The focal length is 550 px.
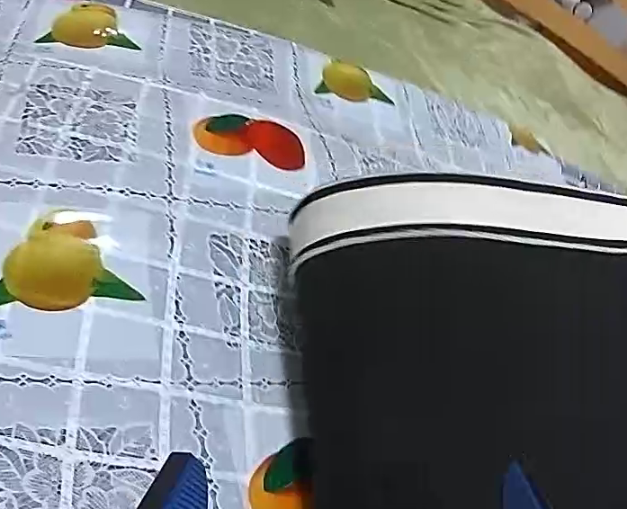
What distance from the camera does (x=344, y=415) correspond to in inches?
9.26

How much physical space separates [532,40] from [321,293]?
38.79 inches

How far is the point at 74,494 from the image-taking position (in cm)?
19.8

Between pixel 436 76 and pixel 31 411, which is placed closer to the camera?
pixel 31 411

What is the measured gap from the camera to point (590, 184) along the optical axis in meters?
0.68

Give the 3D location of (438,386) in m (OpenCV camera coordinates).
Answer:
(0.055, 0.058, 0.237)

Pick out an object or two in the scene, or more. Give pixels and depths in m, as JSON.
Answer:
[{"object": "fruit-print tablecloth", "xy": [3, 199], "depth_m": 0.272}, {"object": "green bed sheet", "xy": [456, 40], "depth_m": 0.803}]

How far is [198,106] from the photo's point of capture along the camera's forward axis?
0.39 m

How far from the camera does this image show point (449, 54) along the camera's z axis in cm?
74.0

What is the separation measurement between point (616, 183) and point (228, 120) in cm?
65.5

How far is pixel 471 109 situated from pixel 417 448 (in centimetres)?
48.4

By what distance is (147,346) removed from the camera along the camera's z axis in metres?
0.26

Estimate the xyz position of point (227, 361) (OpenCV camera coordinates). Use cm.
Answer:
(-4.4, 5.3, 27.6)

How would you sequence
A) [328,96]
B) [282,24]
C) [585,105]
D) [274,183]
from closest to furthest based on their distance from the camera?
1. [274,183]
2. [328,96]
3. [282,24]
4. [585,105]

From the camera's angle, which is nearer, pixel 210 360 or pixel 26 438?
pixel 26 438

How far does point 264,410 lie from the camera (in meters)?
0.27

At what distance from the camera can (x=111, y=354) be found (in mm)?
250

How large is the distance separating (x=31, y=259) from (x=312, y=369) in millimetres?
155
